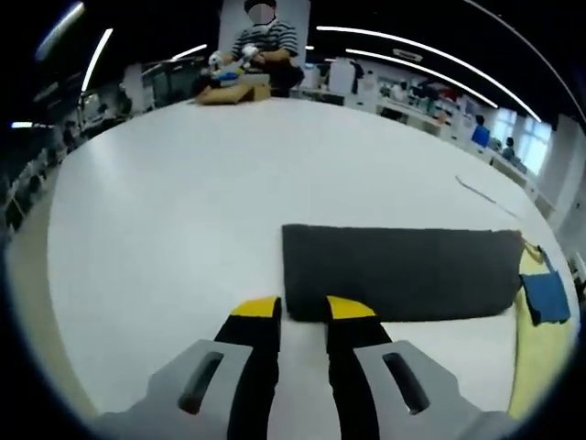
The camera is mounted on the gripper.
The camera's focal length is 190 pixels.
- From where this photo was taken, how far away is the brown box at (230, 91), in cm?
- 71.7 centimetres.
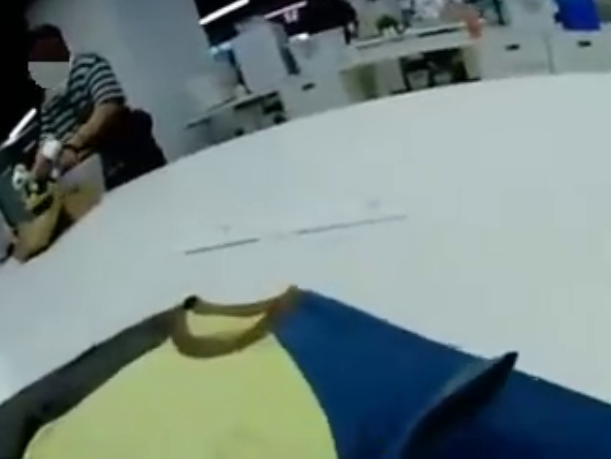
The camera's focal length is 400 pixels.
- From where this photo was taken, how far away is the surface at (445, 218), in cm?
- 36.6 centimetres.
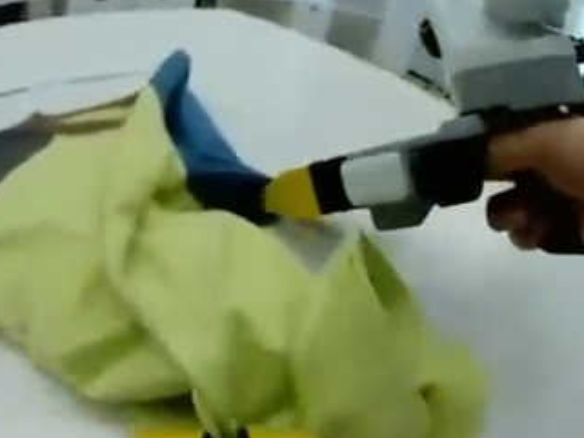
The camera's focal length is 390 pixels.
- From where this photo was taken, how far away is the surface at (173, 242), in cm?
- 15.1 centimetres.
